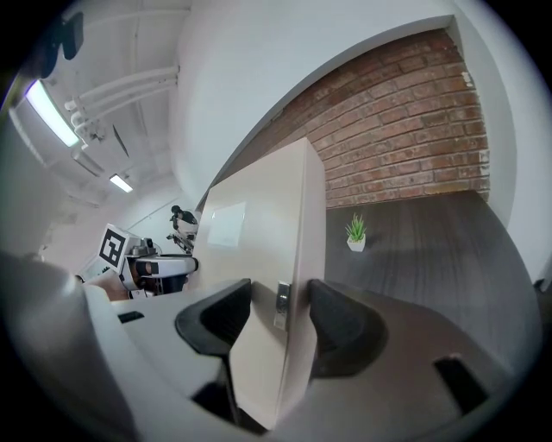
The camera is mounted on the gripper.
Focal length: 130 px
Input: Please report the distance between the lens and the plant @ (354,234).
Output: Roughly 15.6 inches
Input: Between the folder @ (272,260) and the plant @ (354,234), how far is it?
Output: Roughly 15.3 inches
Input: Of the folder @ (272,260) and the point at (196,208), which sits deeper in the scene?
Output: The point at (196,208)
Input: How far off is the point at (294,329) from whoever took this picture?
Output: Roughly 3.1 inches
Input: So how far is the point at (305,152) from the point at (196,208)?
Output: Roughly 170.9 inches
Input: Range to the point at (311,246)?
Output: Roughly 4.0 inches
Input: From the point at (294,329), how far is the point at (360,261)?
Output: Roughly 15.3 inches
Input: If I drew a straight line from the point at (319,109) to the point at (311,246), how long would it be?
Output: Roughly 28.7 inches
